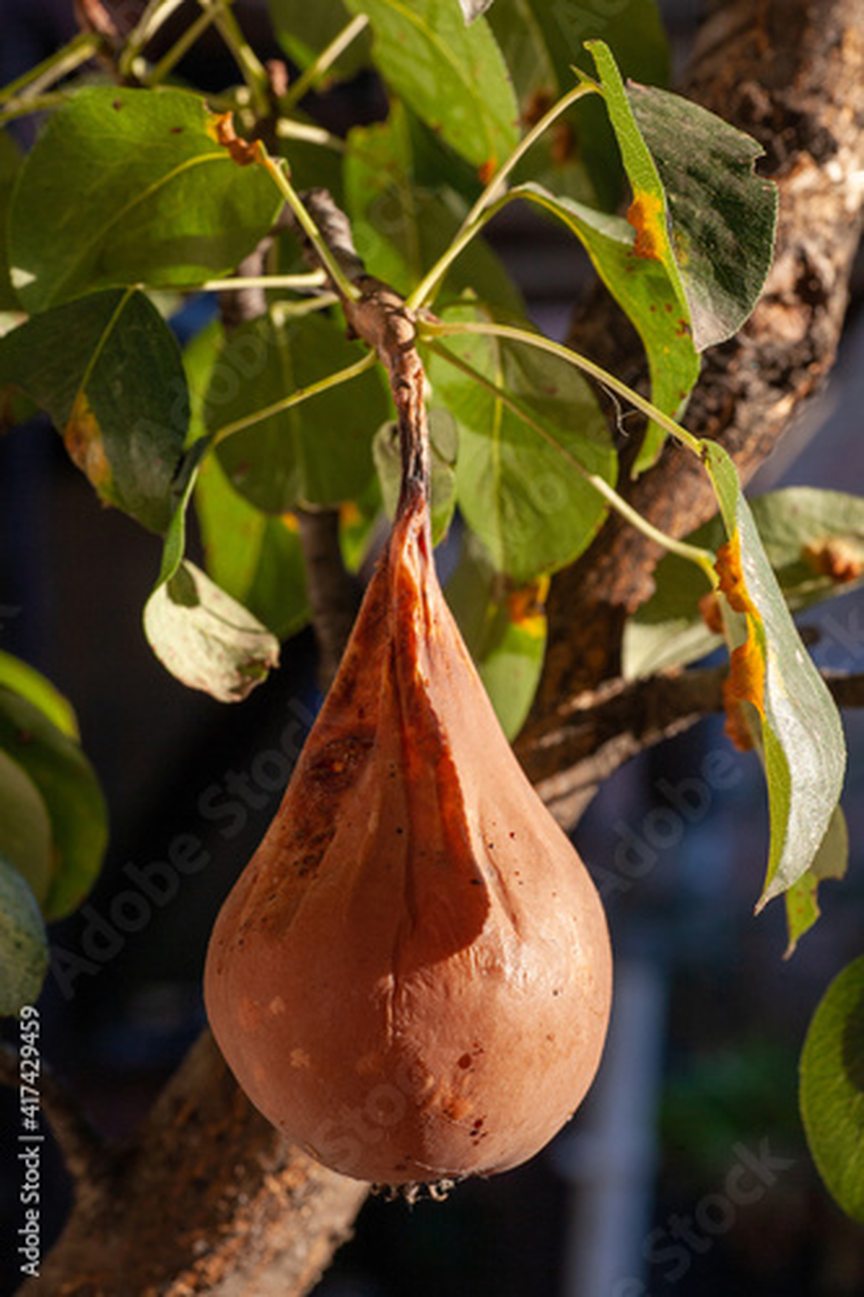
The pear — real length?
Answer: 3.7 inches.
how wide would u say the pear is
Answer: 2.1 inches.
depth of the green leaf near (782, 696)
Answer: 10.9 inches.
Based on this photo, what's the distance between the pear near (413, 916) and the green leaf near (782, 696)?
Answer: 2.3 inches.
From where this photo was taken, how far away is the pear?
Answer: 11.1 inches.
